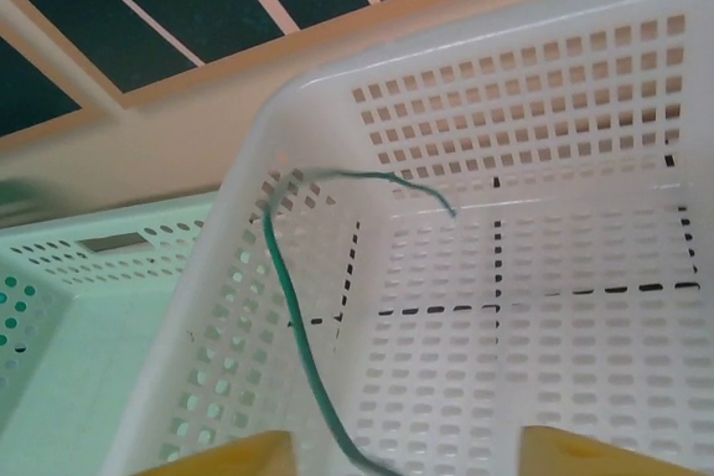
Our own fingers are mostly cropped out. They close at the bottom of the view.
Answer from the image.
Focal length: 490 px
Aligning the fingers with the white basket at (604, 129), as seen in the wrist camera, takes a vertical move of 0.026 m up.
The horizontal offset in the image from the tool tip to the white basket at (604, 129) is 0.107 m to the right.
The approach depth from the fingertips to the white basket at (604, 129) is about 0.197 m.
